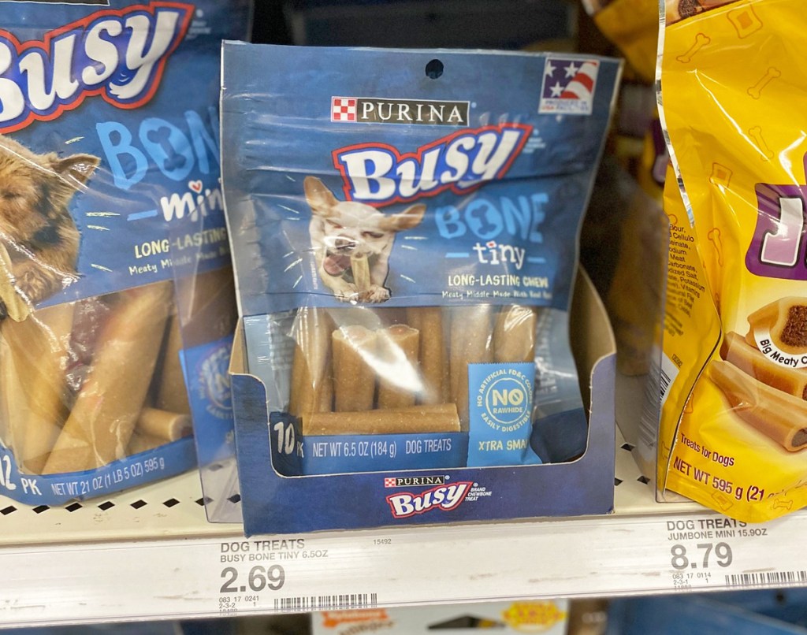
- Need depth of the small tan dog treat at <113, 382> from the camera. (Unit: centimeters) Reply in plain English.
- It's roughly 48.9 centimeters from the lens.
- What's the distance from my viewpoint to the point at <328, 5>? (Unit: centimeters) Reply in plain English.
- Maybe 56.1 centimeters.
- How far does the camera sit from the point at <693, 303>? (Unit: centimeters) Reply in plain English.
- Maybe 46.0 centimeters.
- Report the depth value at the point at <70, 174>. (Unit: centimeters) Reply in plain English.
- 46.7 centimeters from the camera.
